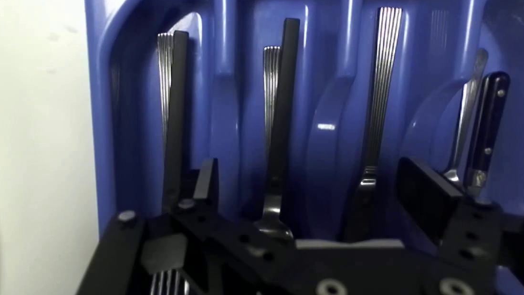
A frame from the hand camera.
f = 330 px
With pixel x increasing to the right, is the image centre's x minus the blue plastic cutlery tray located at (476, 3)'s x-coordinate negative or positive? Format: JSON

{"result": "negative"}

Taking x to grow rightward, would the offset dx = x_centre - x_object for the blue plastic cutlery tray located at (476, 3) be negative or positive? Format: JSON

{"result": "negative"}

